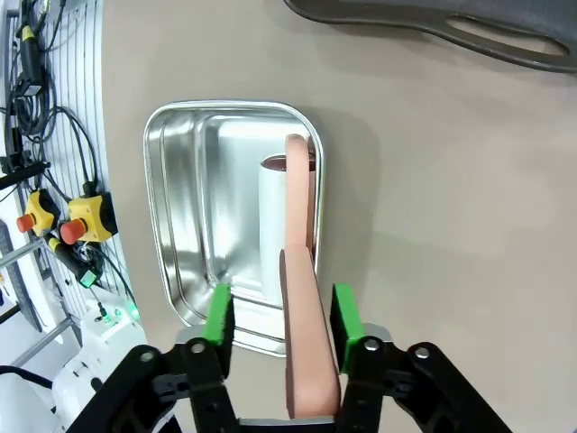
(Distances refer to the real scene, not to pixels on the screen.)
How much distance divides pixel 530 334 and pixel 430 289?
10.9 cm

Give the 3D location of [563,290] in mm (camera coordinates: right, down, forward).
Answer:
(221, 56, 194)

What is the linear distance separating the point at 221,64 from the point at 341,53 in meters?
0.093

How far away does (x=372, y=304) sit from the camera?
258 millimetres

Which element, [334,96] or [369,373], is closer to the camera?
[369,373]

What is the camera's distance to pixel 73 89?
47.6 cm

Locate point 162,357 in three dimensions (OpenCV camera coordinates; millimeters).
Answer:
(-43, 46, 98)

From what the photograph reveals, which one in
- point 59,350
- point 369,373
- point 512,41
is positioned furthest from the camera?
point 59,350

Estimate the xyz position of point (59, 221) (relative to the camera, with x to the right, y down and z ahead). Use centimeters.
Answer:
(-53.1, 0.0, 62.7)

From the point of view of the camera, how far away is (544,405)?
0.232m

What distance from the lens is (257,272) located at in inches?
11.18

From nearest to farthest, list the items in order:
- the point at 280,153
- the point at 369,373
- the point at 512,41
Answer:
the point at 369,373, the point at 512,41, the point at 280,153

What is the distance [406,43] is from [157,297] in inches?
13.73

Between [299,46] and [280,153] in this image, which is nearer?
[299,46]

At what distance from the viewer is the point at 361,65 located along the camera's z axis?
7.72 inches

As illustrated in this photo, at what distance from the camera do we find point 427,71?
0.600ft

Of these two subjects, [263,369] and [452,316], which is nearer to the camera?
[452,316]

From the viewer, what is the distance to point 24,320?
98.6 cm

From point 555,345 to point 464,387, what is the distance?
0.235m

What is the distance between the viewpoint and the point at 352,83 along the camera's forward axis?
203 mm

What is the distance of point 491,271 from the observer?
21.3 centimetres

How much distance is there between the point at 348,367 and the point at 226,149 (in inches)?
7.62

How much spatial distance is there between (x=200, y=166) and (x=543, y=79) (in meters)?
0.265
